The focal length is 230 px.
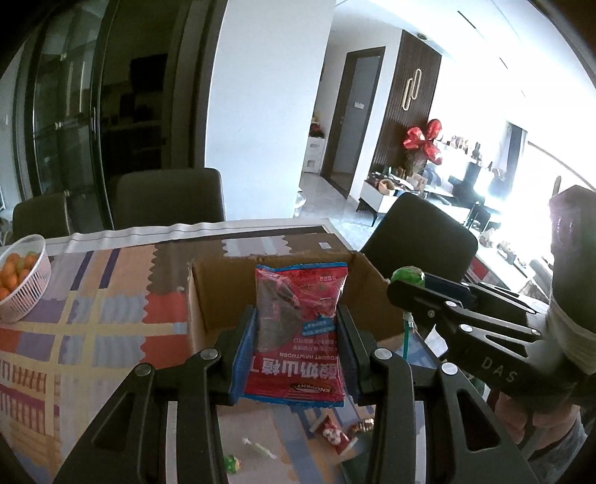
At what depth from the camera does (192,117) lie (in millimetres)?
1033

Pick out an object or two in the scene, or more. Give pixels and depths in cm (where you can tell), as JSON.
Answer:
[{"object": "patterned tablecloth", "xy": [93, 328]}, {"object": "red snack packet", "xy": [298, 331], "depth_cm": 11.1}, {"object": "green lollipop", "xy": [407, 276]}, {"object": "open cardboard box", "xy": [212, 290], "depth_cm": 28.1}]

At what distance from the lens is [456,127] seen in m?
2.199

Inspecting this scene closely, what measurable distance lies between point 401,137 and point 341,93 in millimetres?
1327

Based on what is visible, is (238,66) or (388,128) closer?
(238,66)

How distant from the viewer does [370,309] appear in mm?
303

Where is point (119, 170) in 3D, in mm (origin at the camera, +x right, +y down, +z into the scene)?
(-1357, -640, 1298)

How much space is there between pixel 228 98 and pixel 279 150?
442 mm

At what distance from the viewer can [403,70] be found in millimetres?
1644

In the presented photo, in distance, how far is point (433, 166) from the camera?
2732mm

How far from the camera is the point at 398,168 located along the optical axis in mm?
2411

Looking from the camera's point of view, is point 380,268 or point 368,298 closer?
point 368,298

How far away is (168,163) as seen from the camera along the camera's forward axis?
51.48 inches

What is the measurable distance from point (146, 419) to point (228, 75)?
52.06 inches

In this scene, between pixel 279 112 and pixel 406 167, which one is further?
pixel 406 167

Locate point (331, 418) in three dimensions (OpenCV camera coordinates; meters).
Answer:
(0.051, 0.231, 0.256)

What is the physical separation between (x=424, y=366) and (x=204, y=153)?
1.328 m

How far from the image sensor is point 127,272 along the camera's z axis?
15.55 inches
